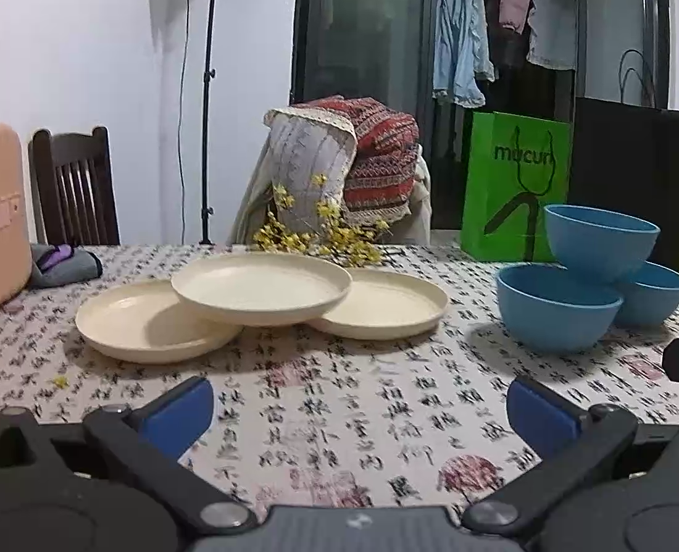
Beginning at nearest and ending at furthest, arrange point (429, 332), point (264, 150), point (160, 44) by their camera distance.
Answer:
point (429, 332) < point (264, 150) < point (160, 44)

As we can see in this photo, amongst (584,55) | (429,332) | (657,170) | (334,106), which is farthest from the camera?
(584,55)

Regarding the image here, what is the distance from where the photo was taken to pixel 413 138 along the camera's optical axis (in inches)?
54.68

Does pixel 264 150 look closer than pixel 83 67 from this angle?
No

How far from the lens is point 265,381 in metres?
0.416

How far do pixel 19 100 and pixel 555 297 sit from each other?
104.5cm

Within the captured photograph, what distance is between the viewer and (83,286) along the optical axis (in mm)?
619

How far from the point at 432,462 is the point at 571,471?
0.263 metres

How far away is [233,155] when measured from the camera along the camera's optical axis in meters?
1.977

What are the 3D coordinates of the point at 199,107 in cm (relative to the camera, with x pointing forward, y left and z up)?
(184.6, 61.2, 72.4)

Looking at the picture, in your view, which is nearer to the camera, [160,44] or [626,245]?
[626,245]

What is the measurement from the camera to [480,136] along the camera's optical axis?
2.678 ft

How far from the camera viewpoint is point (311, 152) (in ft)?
4.149

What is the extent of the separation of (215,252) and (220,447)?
0.551m

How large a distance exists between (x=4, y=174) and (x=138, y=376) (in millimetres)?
358

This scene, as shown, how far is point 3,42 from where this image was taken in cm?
63.5

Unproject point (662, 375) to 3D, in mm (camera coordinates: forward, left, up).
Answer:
(419, -363, -115)

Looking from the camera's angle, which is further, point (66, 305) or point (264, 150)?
point (264, 150)

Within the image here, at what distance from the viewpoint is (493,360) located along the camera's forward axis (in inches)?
18.42

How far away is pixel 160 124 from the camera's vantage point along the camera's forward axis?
1.891 metres

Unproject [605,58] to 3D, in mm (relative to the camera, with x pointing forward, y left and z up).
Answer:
(2285, -1637, 1352)

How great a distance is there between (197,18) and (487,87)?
2156 mm

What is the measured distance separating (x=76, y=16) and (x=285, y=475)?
123.4 cm
